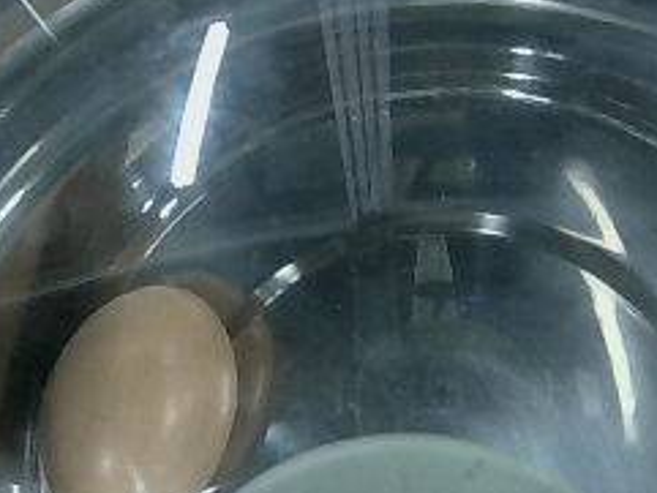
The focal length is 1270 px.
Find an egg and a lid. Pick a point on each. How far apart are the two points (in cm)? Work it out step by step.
Egg: at (137, 420), depth ≈ 27.4 cm
Lid: at (565, 148), depth ≈ 25.2 cm
Offset across the image ≈ 10.5 cm
Depth offset = 27.4 − 25.2 = 2.2 cm
Straight-line distance = √(offset across the image² + depth offset²) = √(10.5² + 2.2²) = 10.7 cm
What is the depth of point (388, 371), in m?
0.290
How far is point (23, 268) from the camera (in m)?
0.245
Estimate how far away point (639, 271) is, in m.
0.268
